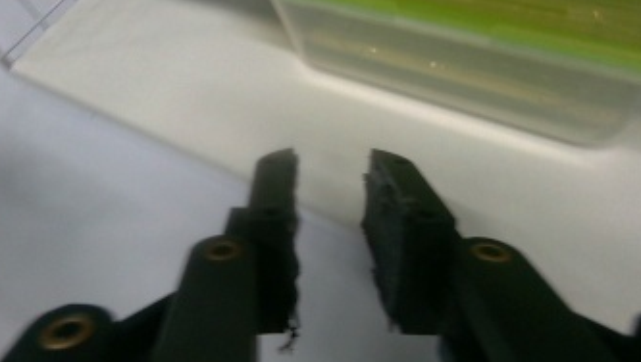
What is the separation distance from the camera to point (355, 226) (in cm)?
14.2

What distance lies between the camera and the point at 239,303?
6.3cm

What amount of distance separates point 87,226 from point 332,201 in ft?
0.33

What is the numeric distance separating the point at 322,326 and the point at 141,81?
0.13 meters

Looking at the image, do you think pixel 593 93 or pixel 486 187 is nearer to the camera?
pixel 593 93

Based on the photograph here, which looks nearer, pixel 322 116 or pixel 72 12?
pixel 322 116

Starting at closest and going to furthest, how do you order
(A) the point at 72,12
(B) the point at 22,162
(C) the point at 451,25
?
(C) the point at 451,25, (B) the point at 22,162, (A) the point at 72,12

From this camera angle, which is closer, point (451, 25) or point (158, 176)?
point (451, 25)

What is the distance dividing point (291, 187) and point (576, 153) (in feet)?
0.35

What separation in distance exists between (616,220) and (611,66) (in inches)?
2.15

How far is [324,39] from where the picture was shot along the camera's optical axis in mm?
153

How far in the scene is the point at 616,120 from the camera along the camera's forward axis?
12.9 centimetres

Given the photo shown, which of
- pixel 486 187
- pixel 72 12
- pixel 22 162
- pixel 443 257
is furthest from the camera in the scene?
pixel 72 12

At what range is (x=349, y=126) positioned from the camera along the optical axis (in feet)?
0.52

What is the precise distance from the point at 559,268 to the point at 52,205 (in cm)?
19.0

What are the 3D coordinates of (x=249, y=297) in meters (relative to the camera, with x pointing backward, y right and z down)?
(-0.064, -0.011, 0.018)

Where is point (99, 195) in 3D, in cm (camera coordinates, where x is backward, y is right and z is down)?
(-17.1, -9.4, 0.6)

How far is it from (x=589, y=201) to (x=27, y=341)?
0.15 m

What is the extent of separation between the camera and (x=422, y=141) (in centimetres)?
15.3

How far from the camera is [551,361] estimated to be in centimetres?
5.4

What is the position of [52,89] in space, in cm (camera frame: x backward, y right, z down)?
(-18.6, -12.7, -4.3)

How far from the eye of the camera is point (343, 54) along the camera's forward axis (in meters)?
0.16

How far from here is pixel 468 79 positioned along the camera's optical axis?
0.455 ft
